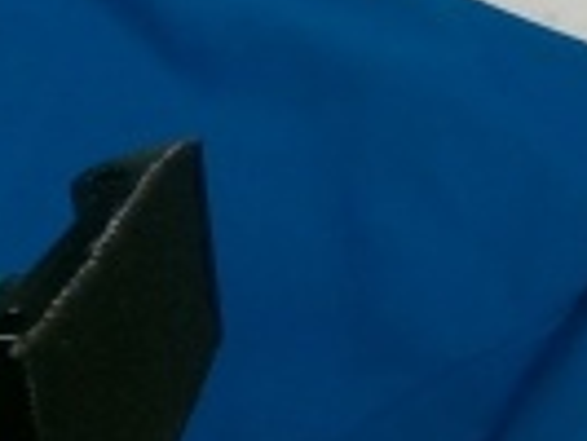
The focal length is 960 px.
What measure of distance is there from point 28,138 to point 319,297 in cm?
8.9

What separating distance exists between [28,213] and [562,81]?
0.401 ft

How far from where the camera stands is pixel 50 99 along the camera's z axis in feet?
0.808

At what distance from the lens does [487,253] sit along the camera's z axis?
19.0cm

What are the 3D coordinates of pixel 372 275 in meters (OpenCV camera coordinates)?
(0.016, 0.011, 0.192)

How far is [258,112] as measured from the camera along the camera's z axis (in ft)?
0.734

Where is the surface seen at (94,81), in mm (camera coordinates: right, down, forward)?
(-48, -34, 247)

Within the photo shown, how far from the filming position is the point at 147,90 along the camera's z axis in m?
0.240

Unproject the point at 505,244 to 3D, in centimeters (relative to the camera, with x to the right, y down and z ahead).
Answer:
(4.3, 0.5, 19.0)

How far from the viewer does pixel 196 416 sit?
18.0 cm

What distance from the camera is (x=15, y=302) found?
0.268 ft

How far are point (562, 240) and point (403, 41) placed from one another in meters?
0.069

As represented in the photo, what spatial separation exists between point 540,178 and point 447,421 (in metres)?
0.058

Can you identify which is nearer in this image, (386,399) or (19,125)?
(386,399)

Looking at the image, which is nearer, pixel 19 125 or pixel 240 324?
pixel 240 324

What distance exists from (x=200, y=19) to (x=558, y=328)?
129 mm

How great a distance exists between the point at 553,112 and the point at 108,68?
0.112 meters

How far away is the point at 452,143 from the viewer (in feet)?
0.682

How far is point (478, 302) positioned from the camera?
0.603ft

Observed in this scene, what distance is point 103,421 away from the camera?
8.7 cm
